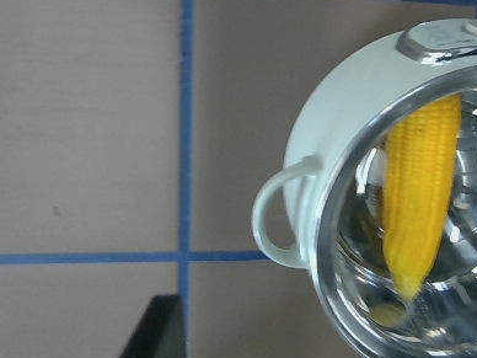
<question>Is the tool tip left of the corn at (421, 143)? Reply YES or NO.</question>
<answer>YES.</answer>
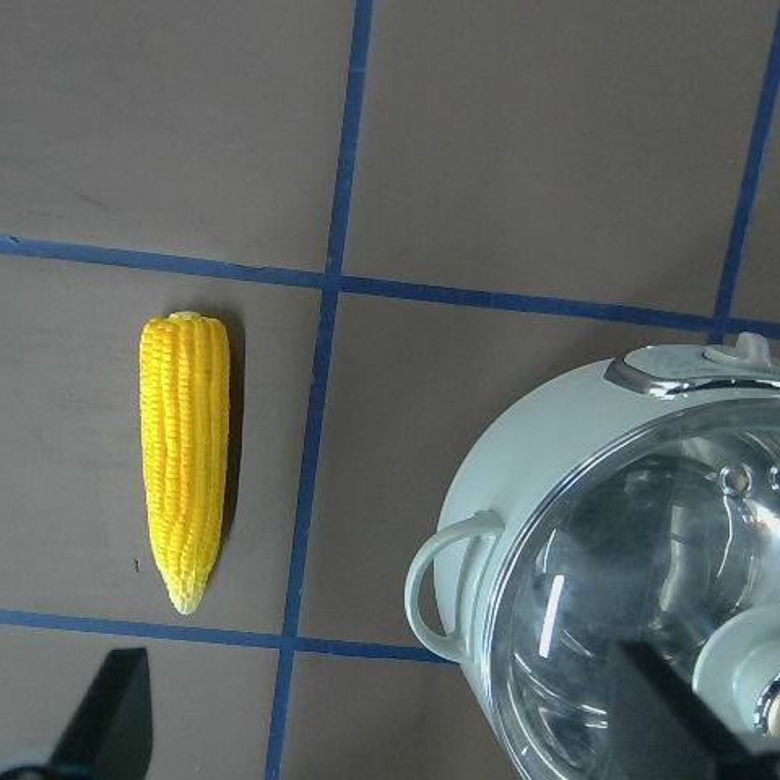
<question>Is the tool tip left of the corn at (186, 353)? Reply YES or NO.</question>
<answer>NO.</answer>
